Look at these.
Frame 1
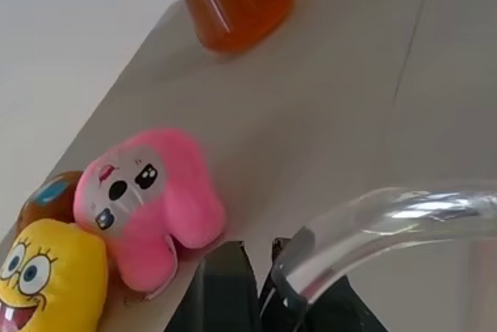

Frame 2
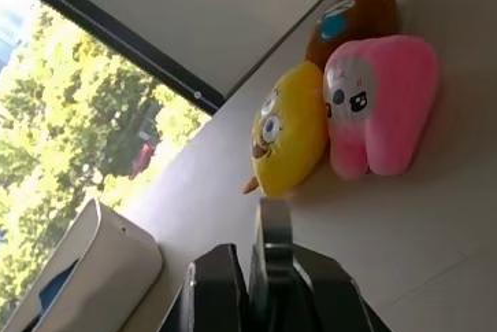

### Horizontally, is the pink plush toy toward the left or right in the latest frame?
right

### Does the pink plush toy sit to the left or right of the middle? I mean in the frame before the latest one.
left

